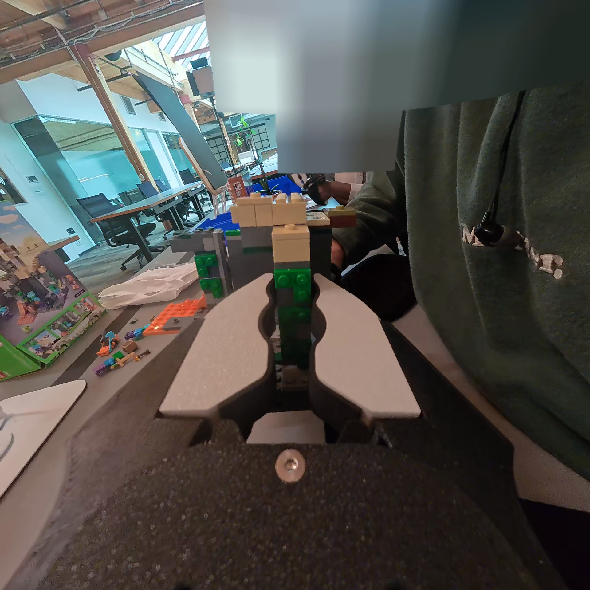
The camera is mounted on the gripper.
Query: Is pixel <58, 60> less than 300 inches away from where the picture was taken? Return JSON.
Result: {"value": true}
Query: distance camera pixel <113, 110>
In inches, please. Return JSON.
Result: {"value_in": 170.7}
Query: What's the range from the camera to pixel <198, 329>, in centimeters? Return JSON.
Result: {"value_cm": 8.8}
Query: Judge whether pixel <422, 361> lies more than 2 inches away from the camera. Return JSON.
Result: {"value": true}
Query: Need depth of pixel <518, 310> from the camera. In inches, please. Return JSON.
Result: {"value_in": 7.0}
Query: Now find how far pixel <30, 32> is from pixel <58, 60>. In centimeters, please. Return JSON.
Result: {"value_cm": 33.5}
